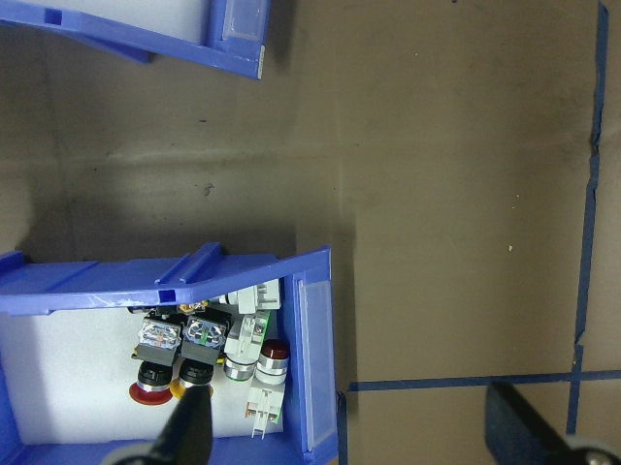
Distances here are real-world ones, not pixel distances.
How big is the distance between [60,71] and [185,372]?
0.287m

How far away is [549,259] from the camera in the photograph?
43.0 centimetres

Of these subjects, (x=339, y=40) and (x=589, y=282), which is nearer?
(x=339, y=40)

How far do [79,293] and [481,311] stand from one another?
1.159 ft

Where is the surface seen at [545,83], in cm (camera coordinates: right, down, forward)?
(20.5, -13.1, 39.7)

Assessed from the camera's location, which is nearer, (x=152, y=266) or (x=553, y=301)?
(x=152, y=266)

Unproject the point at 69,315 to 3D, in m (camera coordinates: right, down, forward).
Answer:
(-0.231, 0.079, 0.422)

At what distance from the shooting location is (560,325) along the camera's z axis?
44.4cm

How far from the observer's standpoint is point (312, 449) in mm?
387

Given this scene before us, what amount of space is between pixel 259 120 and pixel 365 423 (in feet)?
1.061

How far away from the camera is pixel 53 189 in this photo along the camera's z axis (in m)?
0.416

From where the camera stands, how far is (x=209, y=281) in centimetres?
30.1

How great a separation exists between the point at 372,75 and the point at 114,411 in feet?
1.323

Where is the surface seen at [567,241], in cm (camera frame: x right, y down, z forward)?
(24.0, 0.9, 42.6)

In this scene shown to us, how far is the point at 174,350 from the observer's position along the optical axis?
382 millimetres

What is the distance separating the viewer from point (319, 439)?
0.390m

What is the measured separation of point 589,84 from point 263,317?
353mm

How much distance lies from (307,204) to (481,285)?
0.187m

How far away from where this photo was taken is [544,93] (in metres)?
0.398

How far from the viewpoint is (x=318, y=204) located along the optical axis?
1.376 ft

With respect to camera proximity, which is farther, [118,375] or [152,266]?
[118,375]
